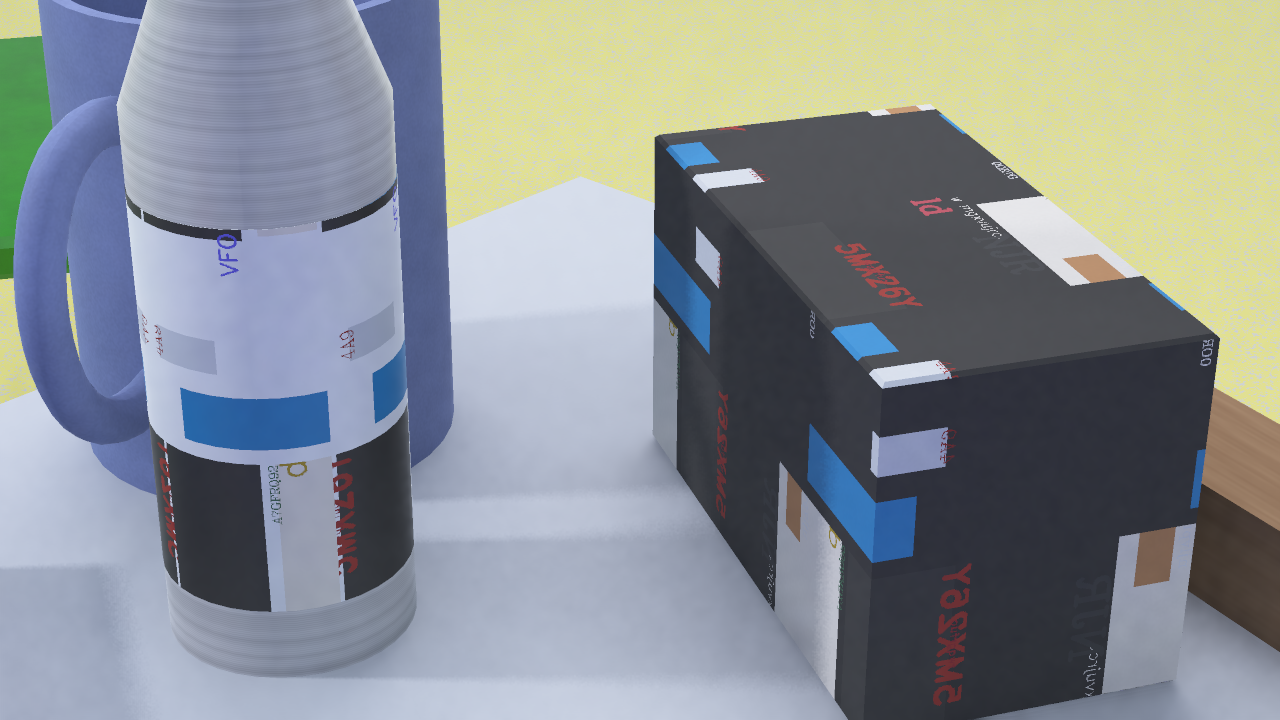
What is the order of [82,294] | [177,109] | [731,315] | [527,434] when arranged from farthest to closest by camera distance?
[527,434] > [82,294] > [731,315] > [177,109]

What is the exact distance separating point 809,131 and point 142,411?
15.4 centimetres

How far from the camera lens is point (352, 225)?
0.411m

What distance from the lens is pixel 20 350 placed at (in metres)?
2.386

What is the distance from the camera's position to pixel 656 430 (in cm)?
52.8

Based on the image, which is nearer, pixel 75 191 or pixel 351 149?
pixel 351 149

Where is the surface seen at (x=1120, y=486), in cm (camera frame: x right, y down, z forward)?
(8.7, 2.3, 41.9)

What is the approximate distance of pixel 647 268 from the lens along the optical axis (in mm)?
616

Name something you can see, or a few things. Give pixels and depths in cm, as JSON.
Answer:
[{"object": "box", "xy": [927, 413], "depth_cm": 39.8}]

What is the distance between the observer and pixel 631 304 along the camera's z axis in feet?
1.954

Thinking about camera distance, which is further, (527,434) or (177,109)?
(527,434)

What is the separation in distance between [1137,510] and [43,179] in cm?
21.6

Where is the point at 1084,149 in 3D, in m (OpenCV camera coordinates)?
(0.558, -0.264, 2.905)

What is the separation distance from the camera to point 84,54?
0.466 m

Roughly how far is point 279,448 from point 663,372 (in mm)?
119

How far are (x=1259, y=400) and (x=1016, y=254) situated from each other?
193.3 cm

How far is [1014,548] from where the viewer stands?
417 millimetres

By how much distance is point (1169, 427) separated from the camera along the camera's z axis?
41.6cm
